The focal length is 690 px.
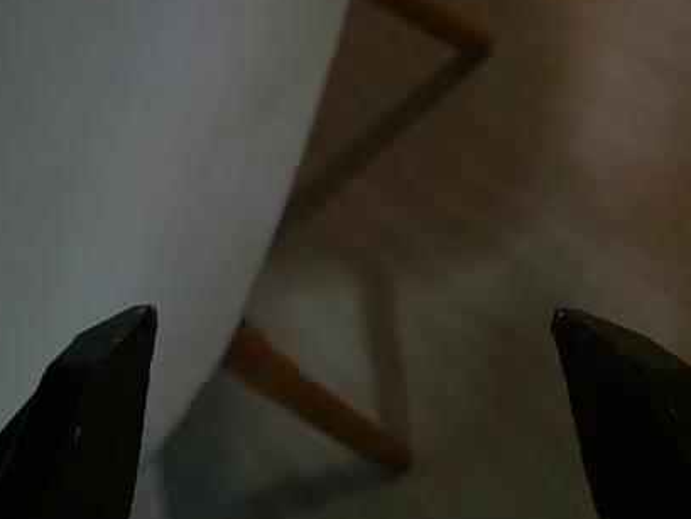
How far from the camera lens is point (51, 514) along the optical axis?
0.07m

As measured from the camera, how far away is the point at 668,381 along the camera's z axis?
8.8 centimetres

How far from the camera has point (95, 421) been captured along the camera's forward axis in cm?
8.2

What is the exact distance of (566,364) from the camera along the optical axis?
110 mm

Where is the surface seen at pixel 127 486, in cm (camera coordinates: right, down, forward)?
(-3.0, 3.1, 9.3)

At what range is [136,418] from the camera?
0.330ft

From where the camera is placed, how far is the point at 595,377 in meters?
0.10

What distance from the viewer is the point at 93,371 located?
0.276 ft

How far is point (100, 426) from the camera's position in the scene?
0.272 ft

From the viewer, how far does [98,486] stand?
0.265ft
